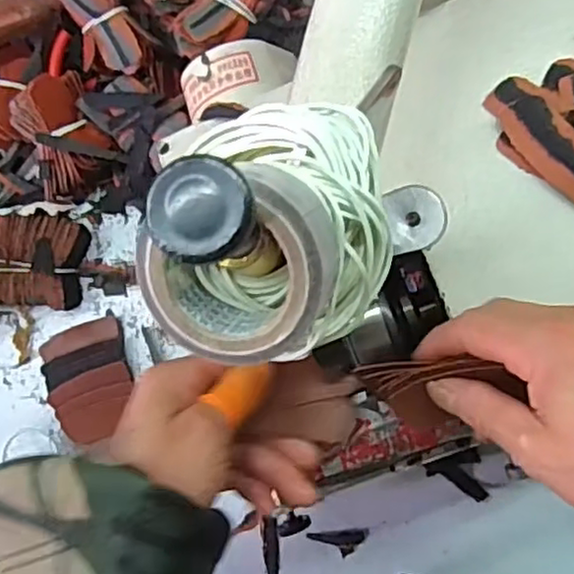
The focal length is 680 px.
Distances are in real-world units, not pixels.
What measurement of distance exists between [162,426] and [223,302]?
0.128 meters

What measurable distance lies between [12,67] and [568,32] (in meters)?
0.404

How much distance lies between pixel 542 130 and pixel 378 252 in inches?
7.73

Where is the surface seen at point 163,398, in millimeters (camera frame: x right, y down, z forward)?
(-55, 50, 305)

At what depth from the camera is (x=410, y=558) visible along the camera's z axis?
0.481 m

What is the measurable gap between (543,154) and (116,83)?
30.8 centimetres

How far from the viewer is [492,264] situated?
0.345 m

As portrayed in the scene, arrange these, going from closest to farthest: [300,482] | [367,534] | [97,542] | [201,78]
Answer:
[97,542] → [300,482] → [201,78] → [367,534]

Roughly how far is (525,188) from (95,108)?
12.60 inches

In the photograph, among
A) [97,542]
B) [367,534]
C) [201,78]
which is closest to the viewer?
[97,542]

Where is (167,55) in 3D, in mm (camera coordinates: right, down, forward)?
(-84, -165, 486)

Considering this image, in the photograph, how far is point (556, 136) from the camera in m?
0.338

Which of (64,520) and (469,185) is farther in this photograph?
(469,185)

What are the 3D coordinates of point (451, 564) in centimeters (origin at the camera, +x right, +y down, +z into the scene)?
(11.6, 19.5, 47.5)

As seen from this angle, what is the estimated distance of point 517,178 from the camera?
1.138 ft

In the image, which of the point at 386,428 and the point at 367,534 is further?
the point at 367,534

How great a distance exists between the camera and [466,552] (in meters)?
0.474

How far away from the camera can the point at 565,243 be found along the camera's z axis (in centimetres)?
33.9

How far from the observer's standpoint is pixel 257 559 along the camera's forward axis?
50.2 centimetres

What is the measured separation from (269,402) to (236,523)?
0.209m

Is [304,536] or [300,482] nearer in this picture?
[300,482]

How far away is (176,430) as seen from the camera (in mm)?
294

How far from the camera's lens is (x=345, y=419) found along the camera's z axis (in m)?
0.357
